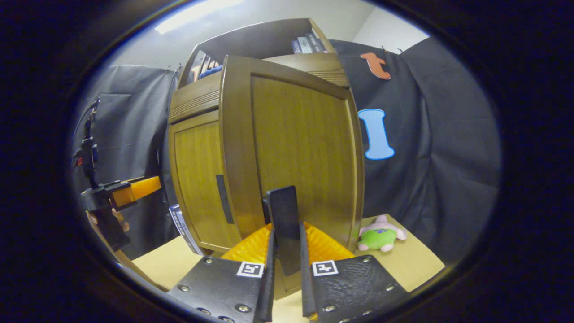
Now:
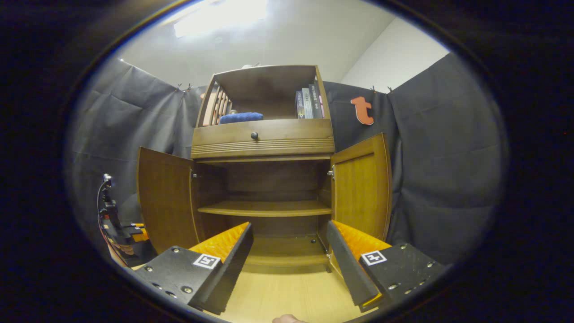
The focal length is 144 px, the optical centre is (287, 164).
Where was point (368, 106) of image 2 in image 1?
[382, 61]
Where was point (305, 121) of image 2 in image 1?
[301, 56]
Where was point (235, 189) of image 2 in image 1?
hidden
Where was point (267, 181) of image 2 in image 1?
hidden
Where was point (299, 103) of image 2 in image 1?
[296, 49]
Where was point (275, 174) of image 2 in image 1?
hidden
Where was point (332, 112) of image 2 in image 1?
[341, 66]
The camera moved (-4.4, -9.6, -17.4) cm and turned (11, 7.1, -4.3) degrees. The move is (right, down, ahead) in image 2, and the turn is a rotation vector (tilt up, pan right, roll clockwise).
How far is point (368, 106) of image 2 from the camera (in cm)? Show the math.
In image 1: (382, 61)
Lens distortion: too large to triangulate
Depth by eye ≈ 103.6 cm
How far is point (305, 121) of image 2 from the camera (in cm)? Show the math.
In image 1: (301, 56)
Lens distortion: too large to triangulate
Depth by eye ≈ 53.9 cm
